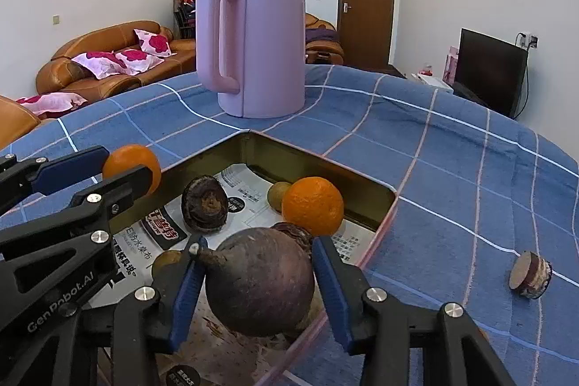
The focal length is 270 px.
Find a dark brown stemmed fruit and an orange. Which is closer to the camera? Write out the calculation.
Dark brown stemmed fruit: at (204, 200), depth ~ 19.5 cm
Orange: at (312, 204), depth ~ 17.3 cm
Comparison: 17.3 < 19.5
Answer: orange
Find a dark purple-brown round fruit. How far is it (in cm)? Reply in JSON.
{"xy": [258, 274], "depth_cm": 8.4}
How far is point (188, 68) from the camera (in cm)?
261.3
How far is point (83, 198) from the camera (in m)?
0.103
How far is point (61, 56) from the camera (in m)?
1.799
